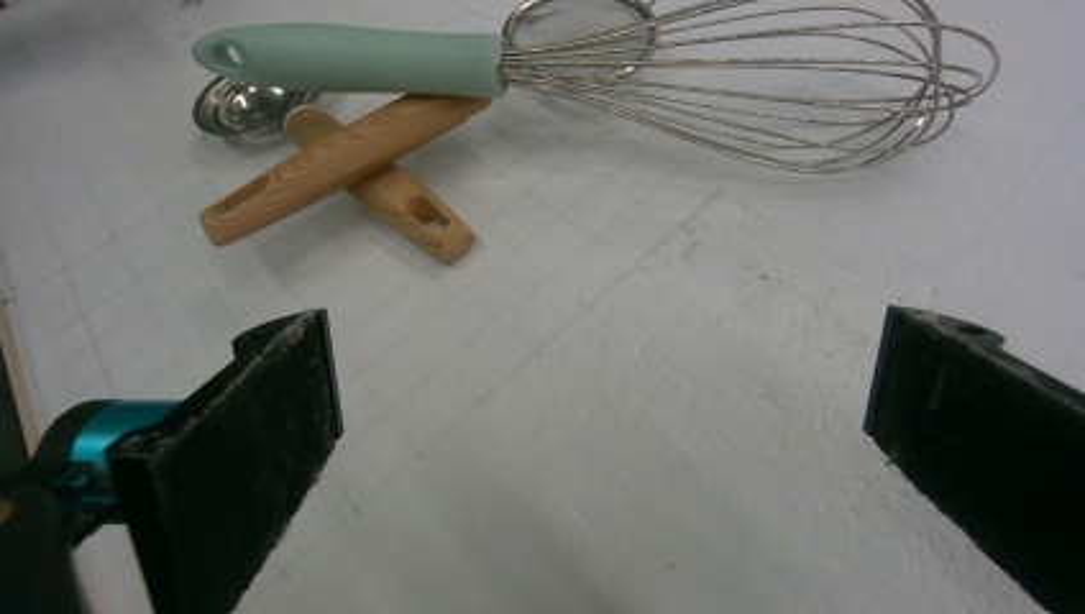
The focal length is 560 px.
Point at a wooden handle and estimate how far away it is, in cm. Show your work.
Location: (408, 121)
Endpoints: (205, 230), (459, 98)
Size in pixels = √((459 - 205)² + (230 - 98)²) = 286 px
Actual size ≈ 10.4 cm
Distance = focal length · actual size / size in pixels = 560 · 10.4 / 286 = 20.4 cm
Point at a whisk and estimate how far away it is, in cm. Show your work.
Location: (804, 85)
Endpoints: (290, 86), (986, 86)
Size in pixels = 986 - 290 = 696 px
Actual size ≈ 26.9 cm
Distance = focal length · actual size / size in pixels = 560 · 26.9 / 696 = 21.6 cm
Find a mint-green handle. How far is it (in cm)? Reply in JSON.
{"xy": [295, 57], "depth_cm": 20.7}
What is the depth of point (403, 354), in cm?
18.9
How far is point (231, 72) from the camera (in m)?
0.217
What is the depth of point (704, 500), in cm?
14.4
